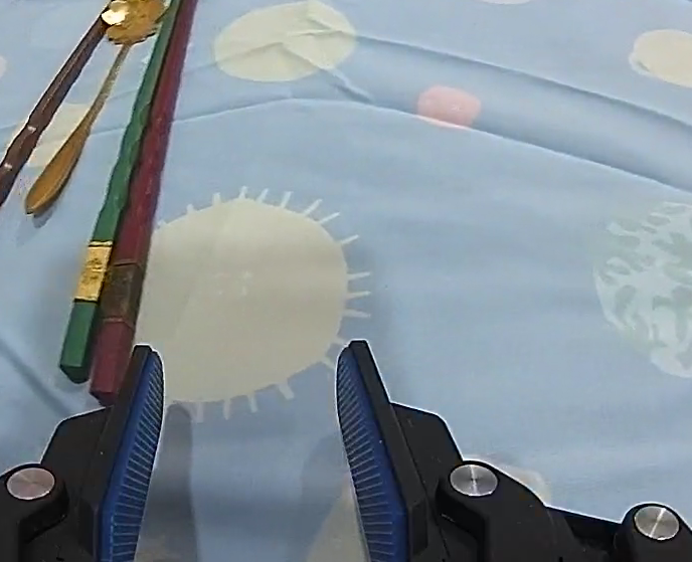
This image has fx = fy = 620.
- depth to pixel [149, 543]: 12.2 cm
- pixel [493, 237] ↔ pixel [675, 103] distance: 8.6 cm
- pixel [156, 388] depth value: 11.3 cm
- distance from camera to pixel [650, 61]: 19.1 cm
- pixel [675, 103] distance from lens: 17.8 cm
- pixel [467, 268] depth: 15.4 cm
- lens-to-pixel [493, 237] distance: 15.8 cm
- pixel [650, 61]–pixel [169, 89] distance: 17.0 cm
